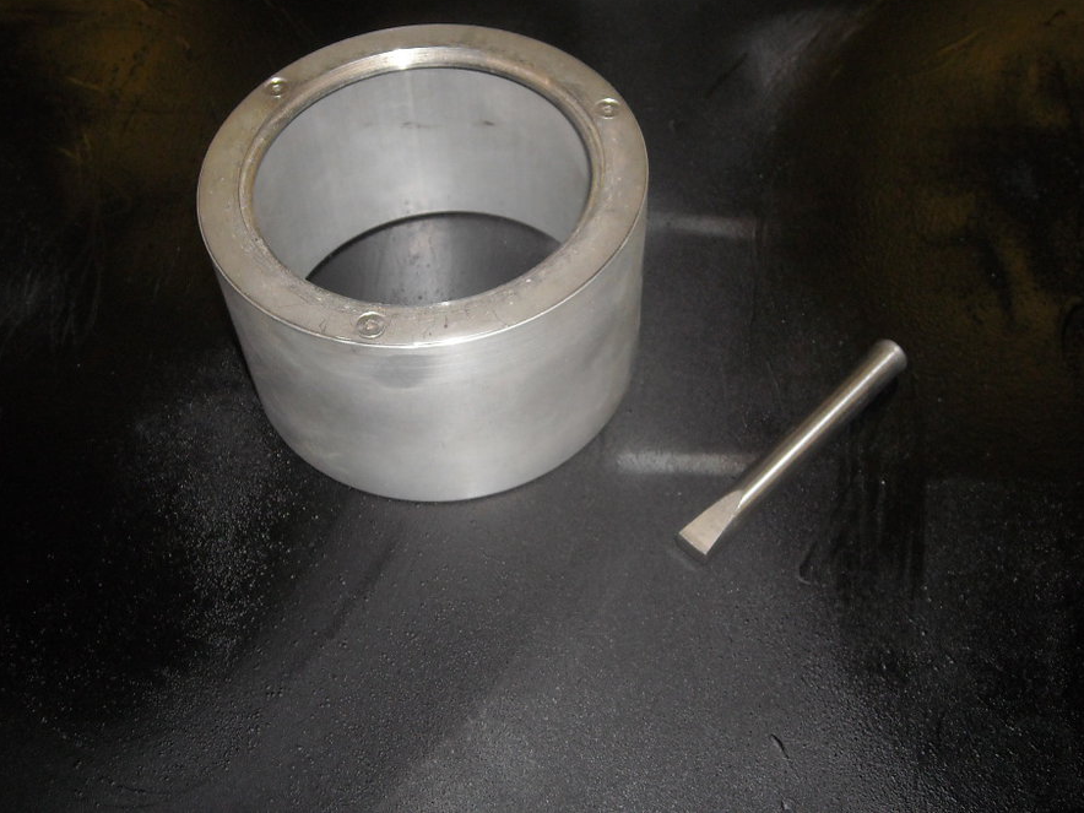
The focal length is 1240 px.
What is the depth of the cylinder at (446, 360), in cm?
36.5
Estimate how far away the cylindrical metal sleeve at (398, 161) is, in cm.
36.5
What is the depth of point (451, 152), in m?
0.328
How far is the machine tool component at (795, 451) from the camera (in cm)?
35.8
